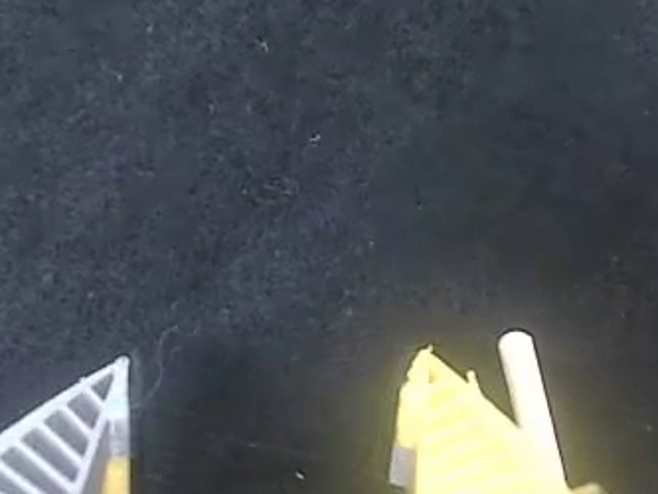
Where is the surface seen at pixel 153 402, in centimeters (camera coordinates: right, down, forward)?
(-2.9, 2.5, 14.5)

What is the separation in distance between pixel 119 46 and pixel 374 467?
0.083 m

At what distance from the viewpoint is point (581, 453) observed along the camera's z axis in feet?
0.534

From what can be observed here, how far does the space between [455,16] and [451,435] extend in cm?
7.9

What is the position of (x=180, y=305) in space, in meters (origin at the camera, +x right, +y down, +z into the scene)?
(-0.024, 0.010, 0.147)

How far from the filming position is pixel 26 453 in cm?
9.6

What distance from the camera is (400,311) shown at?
6.14 inches

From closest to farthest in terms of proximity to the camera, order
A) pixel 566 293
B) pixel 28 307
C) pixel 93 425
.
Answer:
pixel 93 425
pixel 28 307
pixel 566 293

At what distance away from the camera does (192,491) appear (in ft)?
0.479

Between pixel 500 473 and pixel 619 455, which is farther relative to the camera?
pixel 619 455

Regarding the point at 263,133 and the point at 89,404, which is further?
the point at 263,133

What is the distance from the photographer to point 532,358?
0.161 meters

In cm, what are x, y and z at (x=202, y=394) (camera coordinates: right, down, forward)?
(-2.1, 2.4, 14.7)

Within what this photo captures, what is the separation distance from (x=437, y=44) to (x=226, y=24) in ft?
0.122

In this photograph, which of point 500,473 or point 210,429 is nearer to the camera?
point 500,473

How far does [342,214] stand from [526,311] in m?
0.037

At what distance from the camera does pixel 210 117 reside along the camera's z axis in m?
0.150

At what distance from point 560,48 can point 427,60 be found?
0.081 feet

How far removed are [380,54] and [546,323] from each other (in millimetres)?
55

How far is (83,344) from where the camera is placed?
0.468ft

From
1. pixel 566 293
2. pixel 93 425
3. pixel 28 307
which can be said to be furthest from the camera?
pixel 566 293

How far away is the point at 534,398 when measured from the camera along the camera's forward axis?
161 mm

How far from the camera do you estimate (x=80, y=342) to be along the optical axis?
14.3 cm
